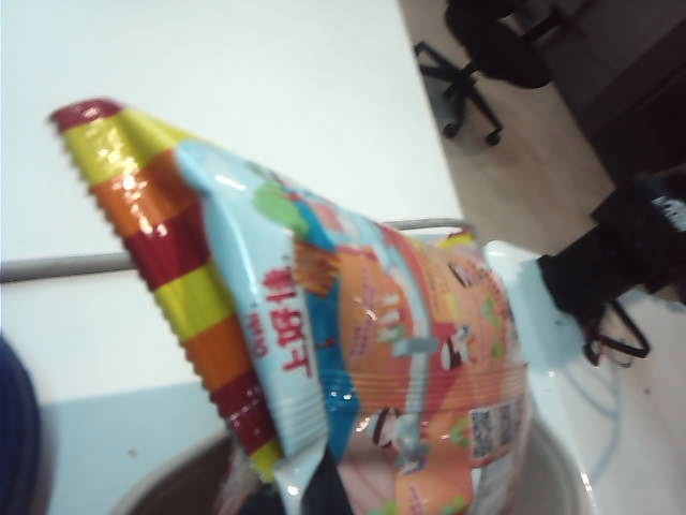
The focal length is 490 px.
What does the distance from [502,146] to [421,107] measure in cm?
238.8

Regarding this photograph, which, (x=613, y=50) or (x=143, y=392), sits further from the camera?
(x=613, y=50)

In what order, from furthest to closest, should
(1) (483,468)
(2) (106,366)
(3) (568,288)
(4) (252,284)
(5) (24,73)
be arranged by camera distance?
(3) (568,288) > (5) (24,73) > (2) (106,366) > (1) (483,468) > (4) (252,284)

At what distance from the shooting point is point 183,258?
90 mm

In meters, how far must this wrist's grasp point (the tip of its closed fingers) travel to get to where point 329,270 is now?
0.036

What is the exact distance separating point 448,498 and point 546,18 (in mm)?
2996

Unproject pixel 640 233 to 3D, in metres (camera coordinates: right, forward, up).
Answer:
(0.213, 0.361, 0.019)

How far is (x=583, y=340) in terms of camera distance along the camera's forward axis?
16.71 inches

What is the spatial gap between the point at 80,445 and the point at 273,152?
21.1cm

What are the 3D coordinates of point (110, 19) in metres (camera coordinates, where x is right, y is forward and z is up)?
(-0.154, 0.312, 0.153)

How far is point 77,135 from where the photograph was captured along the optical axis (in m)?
0.090

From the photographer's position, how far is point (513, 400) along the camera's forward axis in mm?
146

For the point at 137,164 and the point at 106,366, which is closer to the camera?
the point at 137,164

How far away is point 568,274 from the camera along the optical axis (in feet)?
1.379

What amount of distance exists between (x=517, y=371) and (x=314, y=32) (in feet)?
1.331

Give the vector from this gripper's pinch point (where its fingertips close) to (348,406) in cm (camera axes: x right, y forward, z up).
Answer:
(0.9, 0.8, 0.7)

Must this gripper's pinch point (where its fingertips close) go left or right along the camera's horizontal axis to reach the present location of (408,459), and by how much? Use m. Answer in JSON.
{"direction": "right", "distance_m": 0.023}

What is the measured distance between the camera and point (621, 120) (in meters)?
3.502

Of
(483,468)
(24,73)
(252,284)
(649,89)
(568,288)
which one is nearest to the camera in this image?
(252,284)

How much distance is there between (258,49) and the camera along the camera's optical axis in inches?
15.35

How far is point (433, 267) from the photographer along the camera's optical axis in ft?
0.447

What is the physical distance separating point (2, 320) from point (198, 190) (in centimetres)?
14.4

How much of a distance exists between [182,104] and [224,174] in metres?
0.238

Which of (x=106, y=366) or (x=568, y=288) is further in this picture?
(x=568, y=288)

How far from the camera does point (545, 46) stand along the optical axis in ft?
12.307

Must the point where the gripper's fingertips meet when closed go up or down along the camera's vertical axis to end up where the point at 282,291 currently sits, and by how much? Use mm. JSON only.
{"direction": "up", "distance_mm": 32}

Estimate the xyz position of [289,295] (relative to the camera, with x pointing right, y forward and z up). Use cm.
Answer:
(-1.2, 9.3, -0.7)
